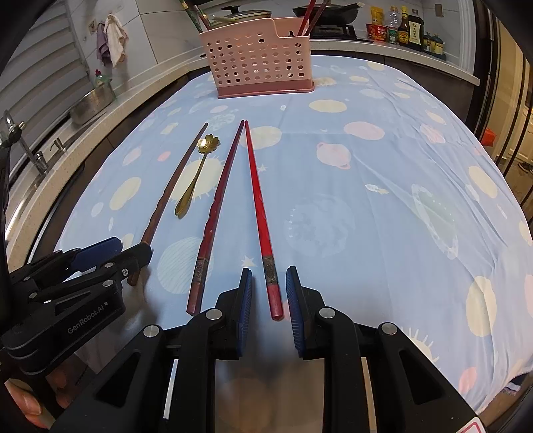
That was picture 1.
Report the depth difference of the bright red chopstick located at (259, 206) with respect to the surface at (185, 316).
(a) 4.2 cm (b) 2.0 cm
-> (a) 4.2 cm
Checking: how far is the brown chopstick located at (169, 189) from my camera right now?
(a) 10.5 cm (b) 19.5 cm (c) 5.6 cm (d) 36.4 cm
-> (b) 19.5 cm
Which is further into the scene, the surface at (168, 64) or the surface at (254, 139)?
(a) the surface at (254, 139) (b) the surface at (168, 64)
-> (b) the surface at (168, 64)
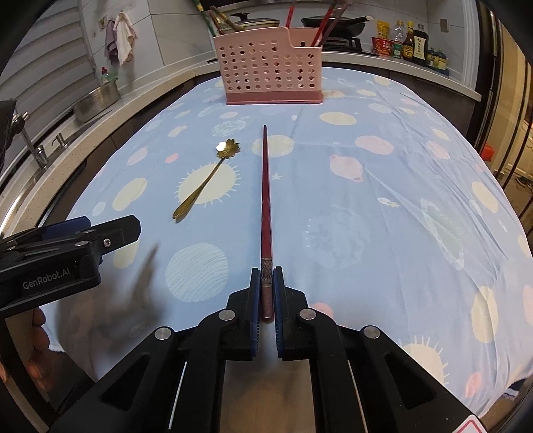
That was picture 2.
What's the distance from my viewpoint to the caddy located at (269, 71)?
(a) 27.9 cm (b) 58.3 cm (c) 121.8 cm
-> (a) 27.9 cm
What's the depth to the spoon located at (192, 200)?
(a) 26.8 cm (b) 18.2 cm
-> (b) 18.2 cm
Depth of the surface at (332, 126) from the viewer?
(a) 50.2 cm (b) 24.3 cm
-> (b) 24.3 cm
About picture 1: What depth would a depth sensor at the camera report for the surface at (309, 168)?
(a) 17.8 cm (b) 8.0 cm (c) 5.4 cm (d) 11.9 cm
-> (a) 17.8 cm
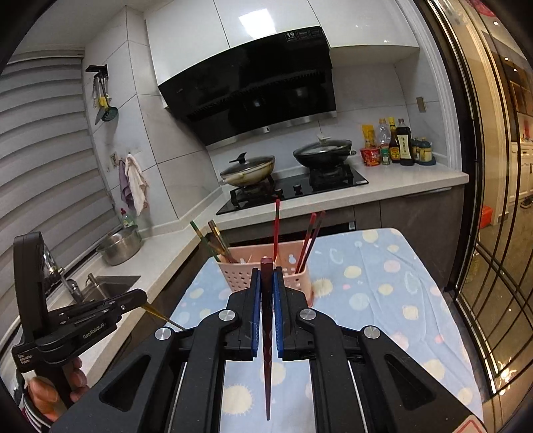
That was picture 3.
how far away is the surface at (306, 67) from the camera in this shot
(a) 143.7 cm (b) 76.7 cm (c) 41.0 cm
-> (b) 76.7 cm
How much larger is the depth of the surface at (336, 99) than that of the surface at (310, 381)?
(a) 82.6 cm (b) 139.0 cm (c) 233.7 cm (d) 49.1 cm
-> (a) 82.6 cm
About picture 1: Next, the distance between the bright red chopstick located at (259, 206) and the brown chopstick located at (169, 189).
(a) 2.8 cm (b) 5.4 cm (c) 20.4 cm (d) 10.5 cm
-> (d) 10.5 cm
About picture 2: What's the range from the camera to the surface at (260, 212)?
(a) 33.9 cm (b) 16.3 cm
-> (b) 16.3 cm
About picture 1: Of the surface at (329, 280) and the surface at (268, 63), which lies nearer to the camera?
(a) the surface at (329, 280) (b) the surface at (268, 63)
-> (a) the surface at (329, 280)
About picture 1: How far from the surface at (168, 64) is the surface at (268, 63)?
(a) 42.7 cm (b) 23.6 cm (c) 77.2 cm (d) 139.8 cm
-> (c) 77.2 cm
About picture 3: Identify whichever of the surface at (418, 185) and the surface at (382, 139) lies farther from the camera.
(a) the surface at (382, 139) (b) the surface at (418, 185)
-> (a) the surface at (382, 139)
